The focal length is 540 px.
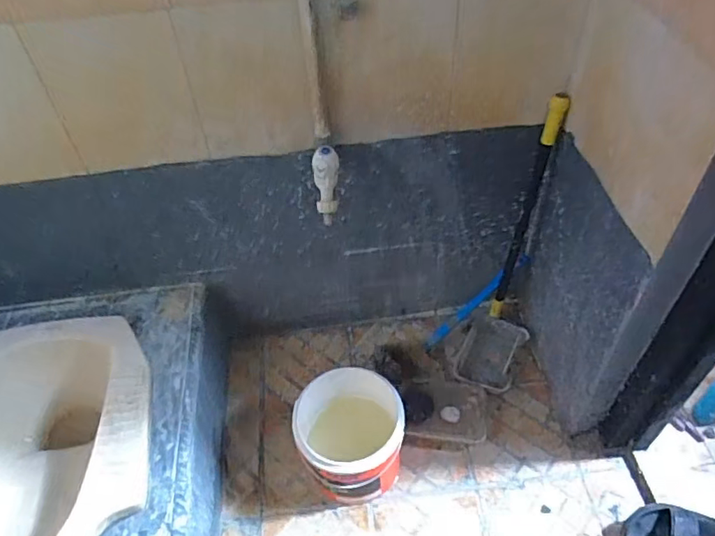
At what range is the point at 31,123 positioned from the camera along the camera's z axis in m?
0.800

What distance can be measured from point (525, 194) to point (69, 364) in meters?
0.891

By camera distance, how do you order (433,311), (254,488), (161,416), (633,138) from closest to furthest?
(633,138) < (161,416) < (254,488) < (433,311)

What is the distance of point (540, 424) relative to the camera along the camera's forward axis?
1.045 metres

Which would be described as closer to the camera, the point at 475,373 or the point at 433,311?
the point at 475,373

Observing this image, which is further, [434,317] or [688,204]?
[434,317]

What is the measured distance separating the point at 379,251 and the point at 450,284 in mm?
203

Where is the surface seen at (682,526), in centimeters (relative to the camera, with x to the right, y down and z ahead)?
(50.1, 39.8, 82.4)

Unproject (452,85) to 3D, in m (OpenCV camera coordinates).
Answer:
(0.146, -0.280, 0.827)

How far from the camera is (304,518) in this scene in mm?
959

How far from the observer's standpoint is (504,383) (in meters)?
1.112

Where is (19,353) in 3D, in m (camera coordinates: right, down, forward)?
(-0.583, 0.147, 0.941)

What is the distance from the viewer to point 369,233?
103.8cm

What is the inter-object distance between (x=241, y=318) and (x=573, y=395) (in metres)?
0.686

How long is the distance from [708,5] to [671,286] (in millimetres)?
340

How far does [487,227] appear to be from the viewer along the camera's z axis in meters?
1.067

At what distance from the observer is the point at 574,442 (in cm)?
100.8

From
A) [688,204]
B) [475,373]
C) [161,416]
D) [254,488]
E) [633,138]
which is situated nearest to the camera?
[688,204]

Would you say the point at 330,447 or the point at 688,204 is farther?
the point at 330,447

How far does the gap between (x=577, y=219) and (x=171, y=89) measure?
0.668 meters

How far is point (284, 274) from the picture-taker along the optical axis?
1101mm

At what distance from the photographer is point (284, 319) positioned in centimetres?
119.1

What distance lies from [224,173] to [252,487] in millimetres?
573
